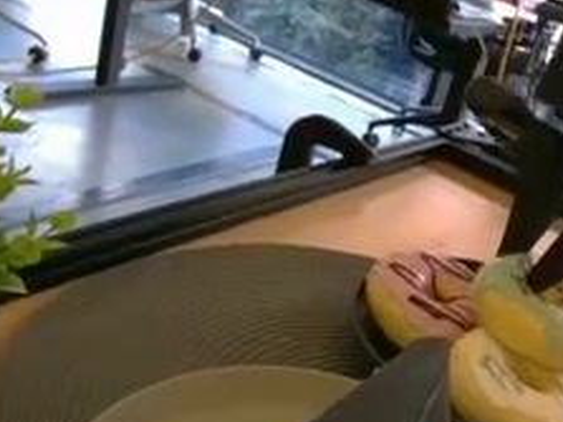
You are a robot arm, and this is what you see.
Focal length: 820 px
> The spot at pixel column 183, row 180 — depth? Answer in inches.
113.9
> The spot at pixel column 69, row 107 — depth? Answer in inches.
126.3
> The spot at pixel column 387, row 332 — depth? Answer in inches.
18.2
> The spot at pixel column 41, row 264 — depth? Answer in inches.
18.5
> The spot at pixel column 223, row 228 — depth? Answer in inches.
22.7
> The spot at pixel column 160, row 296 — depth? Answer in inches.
19.0
